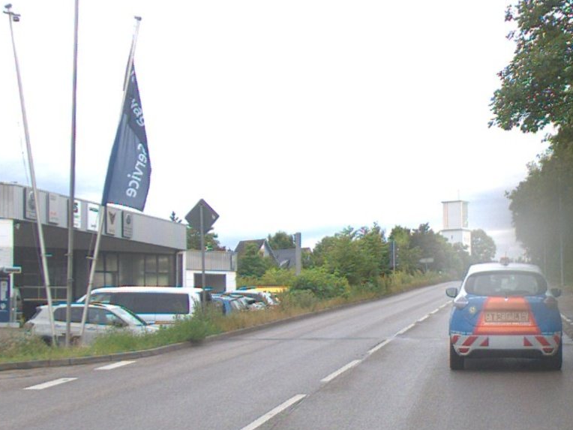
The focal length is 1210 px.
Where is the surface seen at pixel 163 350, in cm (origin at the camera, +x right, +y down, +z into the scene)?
(-216, 230, 2207)

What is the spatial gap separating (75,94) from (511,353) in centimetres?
1151

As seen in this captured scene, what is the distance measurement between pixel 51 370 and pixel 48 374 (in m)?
1.01

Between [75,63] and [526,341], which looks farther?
[75,63]

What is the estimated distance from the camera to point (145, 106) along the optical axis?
26909mm

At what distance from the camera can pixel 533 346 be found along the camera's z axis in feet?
55.1

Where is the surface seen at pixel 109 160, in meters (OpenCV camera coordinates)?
(-3.69, -1.07, 26.54)

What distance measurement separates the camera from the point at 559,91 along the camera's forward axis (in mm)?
24294

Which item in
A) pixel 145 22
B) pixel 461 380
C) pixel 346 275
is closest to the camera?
pixel 461 380

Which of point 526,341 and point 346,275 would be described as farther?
point 346,275

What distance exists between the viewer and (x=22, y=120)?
87.0 ft

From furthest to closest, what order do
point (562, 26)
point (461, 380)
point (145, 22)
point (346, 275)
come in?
point (346, 275) > point (145, 22) > point (562, 26) > point (461, 380)

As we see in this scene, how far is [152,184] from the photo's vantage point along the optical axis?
86.1 ft

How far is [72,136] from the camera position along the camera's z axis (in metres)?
24.9

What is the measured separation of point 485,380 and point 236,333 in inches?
476

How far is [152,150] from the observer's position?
1048 inches

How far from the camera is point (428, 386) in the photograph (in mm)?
16368

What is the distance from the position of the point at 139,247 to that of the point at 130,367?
4983 cm

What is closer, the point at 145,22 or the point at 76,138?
the point at 76,138

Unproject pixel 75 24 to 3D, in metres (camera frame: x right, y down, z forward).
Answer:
(-4.08, -3.55, 24.77)

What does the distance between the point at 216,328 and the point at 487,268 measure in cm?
1082

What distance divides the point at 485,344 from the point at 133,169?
11277 mm

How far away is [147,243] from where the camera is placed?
6533 centimetres
